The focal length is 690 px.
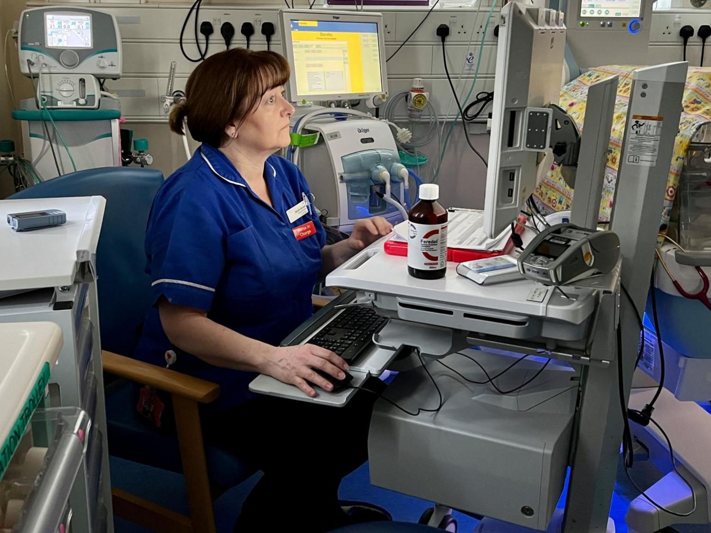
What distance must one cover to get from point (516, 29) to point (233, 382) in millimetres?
878

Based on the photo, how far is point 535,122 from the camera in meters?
1.14

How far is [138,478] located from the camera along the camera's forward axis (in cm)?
199

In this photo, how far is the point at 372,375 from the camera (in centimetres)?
117

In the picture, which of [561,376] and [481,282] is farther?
[561,376]

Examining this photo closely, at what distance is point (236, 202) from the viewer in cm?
146

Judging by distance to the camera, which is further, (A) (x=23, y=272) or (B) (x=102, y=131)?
(B) (x=102, y=131)

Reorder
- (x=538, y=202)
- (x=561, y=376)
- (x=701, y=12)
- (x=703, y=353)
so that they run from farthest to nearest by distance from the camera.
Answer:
(x=701, y=12) → (x=538, y=202) → (x=703, y=353) → (x=561, y=376)

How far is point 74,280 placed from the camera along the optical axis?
963 mm

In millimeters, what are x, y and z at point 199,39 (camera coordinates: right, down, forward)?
(-719, -1047, 3146)

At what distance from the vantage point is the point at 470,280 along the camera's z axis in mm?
1126

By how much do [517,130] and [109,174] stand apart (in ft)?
3.29

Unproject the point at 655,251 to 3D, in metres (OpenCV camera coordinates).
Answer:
(0.56, -0.03, 1.32)

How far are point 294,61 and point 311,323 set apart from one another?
4.95 ft

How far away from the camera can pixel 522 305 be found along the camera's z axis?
103 cm

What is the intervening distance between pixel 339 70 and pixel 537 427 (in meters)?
1.95

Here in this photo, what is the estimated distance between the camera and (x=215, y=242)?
1.38m

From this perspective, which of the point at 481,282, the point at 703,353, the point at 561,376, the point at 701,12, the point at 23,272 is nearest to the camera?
the point at 23,272

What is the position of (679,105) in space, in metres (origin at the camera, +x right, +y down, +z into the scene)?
(0.53, -0.26, 1.16)

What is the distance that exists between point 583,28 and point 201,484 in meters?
1.97

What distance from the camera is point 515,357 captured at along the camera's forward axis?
4.99 feet

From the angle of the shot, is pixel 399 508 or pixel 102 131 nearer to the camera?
pixel 399 508

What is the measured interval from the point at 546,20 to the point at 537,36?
0.33ft
